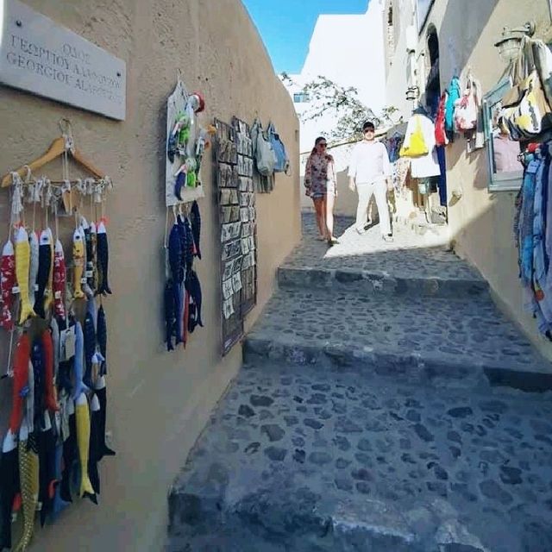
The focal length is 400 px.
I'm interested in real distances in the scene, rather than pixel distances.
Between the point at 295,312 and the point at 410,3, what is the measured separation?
276 inches

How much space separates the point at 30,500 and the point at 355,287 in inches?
122

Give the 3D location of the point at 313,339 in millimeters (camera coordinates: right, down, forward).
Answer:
(252, 426, 2658)

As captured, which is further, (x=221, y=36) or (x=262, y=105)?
(x=262, y=105)

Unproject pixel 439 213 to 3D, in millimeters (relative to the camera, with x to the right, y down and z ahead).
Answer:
(2323, -889, 5625)

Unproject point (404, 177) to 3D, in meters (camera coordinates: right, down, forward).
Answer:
(2.21, -1.70, 6.82)

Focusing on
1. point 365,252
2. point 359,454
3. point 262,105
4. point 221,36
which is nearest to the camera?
point 359,454

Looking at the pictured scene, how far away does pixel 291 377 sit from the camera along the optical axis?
8.13 feet

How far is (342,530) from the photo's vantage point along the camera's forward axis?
1.44 meters

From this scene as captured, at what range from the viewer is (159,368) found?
4.99 feet

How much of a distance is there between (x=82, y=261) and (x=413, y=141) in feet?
16.7

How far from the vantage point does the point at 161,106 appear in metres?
1.46

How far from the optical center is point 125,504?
1290mm

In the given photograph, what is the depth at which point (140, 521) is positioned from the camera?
138cm

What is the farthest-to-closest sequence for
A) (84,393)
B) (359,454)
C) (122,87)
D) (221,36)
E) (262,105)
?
(262,105) > (221,36) > (359,454) > (122,87) > (84,393)

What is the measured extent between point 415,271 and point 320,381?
5.98ft

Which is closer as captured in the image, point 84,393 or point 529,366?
point 84,393

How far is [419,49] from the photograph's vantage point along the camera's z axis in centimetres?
648

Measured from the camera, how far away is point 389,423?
202cm

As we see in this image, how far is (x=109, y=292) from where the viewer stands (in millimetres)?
1112

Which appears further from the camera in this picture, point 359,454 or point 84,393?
point 359,454

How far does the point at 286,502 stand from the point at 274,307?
1.89 m

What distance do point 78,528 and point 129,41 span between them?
1434mm
